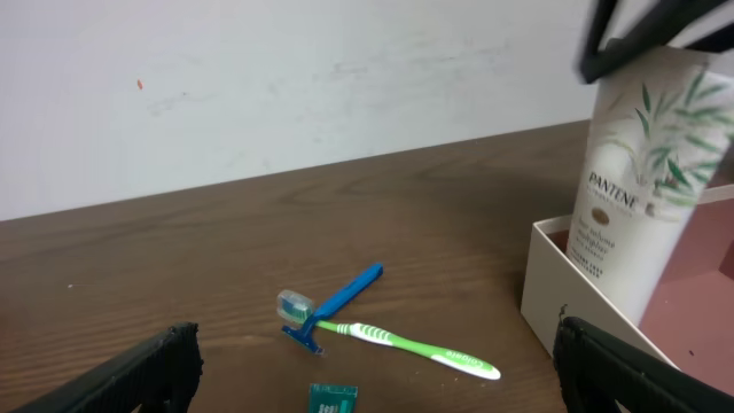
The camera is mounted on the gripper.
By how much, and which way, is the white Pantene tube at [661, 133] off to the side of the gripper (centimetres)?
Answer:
Around 13.9 cm to the right.
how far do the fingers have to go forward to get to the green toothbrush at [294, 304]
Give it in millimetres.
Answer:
Estimated 179 mm.
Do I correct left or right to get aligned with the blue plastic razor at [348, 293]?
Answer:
From what I can see, left.
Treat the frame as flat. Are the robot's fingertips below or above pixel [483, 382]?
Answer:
In the frame, the robot's fingertips are above pixel [483, 382].
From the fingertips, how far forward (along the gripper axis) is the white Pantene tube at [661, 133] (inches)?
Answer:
That'd be 4.1 in.
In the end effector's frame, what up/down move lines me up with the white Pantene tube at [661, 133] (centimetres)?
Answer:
Move 2.6 cm up.
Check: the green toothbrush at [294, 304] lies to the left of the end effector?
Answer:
yes
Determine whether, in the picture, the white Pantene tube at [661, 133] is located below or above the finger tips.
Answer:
In the picture, the white Pantene tube at [661, 133] is above the finger tips.
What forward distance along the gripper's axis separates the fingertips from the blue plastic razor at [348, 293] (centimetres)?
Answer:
20.1 cm forward.
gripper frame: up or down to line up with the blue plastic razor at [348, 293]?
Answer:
You'd move down.
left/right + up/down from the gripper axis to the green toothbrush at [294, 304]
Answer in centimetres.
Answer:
Move 6.5 cm to the left and 14.3 cm down.
